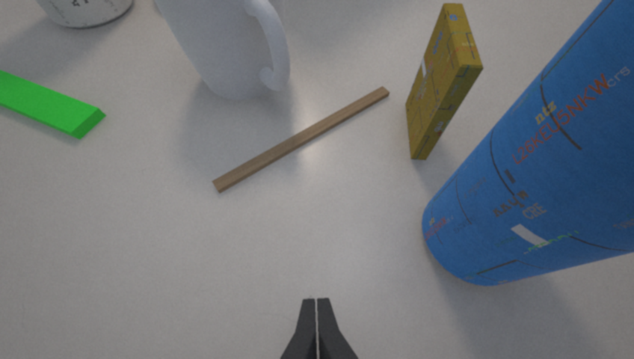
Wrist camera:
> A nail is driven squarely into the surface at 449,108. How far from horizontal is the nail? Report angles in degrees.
0 deg
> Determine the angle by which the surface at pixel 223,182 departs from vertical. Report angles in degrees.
89 deg
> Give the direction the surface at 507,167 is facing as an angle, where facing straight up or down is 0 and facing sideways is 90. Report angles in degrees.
90 deg
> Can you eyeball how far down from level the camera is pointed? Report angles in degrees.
61 deg
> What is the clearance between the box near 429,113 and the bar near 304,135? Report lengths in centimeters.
1.4cm
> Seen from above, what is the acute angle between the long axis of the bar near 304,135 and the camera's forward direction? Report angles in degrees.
55 deg
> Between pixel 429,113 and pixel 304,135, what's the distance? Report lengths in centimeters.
7.6cm
